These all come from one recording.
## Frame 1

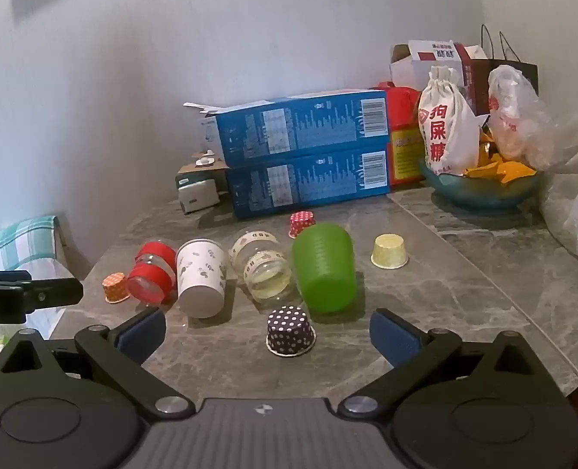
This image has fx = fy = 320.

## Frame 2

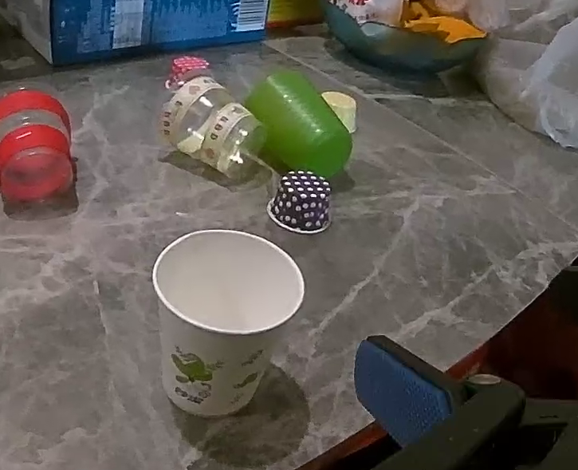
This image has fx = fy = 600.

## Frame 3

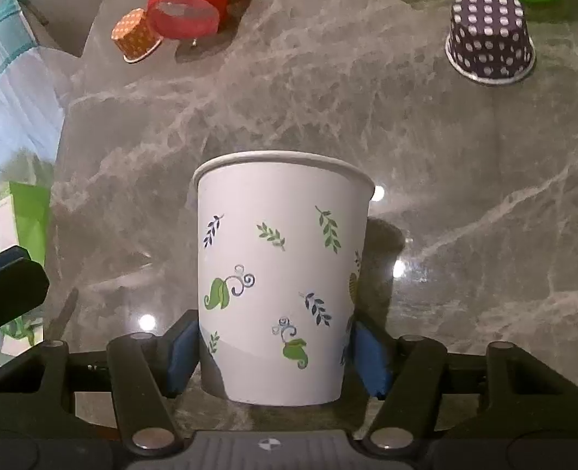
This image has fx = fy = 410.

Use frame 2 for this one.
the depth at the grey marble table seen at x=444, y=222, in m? 0.509
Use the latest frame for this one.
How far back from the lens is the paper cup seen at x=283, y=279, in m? 0.115
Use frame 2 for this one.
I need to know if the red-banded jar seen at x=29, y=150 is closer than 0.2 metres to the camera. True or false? False.
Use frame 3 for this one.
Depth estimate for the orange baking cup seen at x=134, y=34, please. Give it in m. 0.293
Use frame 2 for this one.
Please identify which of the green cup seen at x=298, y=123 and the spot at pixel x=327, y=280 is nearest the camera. spot at pixel x=327, y=280
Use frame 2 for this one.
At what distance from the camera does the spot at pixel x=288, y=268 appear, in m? 0.297
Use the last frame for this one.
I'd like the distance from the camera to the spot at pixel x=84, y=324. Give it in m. 0.233
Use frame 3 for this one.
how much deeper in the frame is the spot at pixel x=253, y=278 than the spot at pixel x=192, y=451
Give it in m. 0.061
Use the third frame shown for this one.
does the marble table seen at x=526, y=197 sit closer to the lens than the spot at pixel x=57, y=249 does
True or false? True.
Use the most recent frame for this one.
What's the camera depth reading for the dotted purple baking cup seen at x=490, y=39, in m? 0.156
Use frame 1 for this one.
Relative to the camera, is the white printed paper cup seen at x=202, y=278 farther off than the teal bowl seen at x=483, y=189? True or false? False.
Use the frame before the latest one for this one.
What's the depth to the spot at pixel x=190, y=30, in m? 0.710
